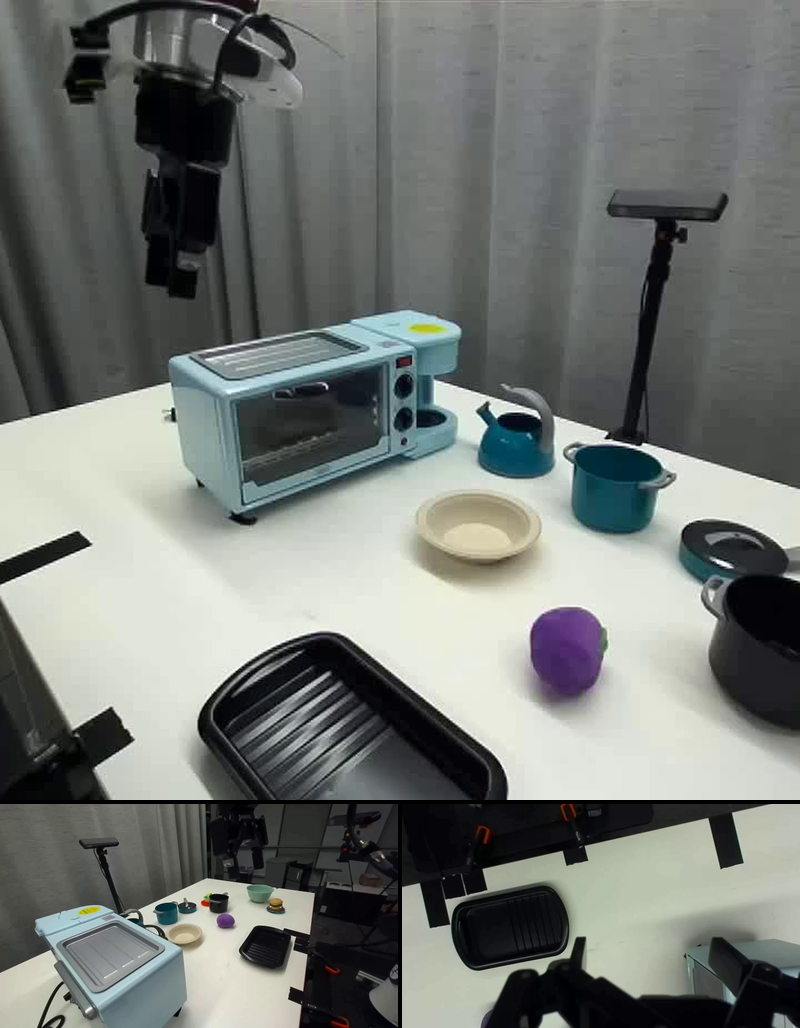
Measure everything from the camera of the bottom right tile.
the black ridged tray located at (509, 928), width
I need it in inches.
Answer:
6 in.
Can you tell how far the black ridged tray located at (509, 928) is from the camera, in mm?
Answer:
519 mm.
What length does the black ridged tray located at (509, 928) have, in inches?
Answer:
10 in.
